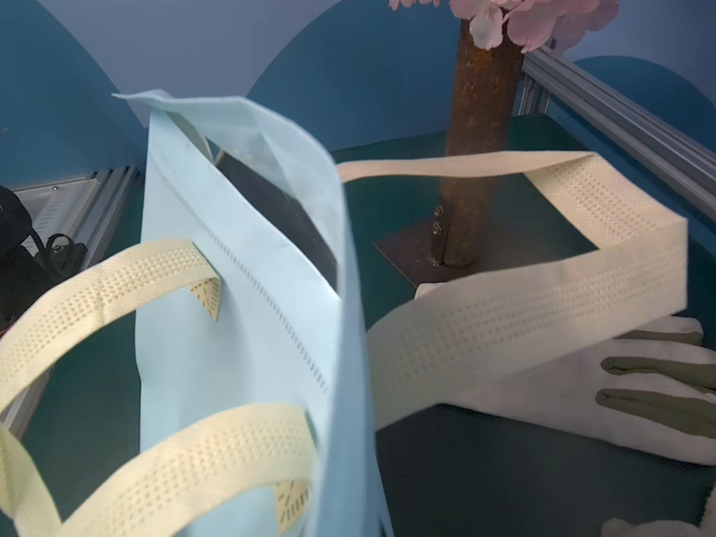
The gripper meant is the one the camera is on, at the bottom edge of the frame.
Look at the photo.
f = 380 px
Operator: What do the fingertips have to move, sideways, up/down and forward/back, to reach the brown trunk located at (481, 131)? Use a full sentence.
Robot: Reaching the brown trunk located at (481, 131) means the fingers travel 13.0 cm to the right, 6.4 cm up and 29.2 cm forward.
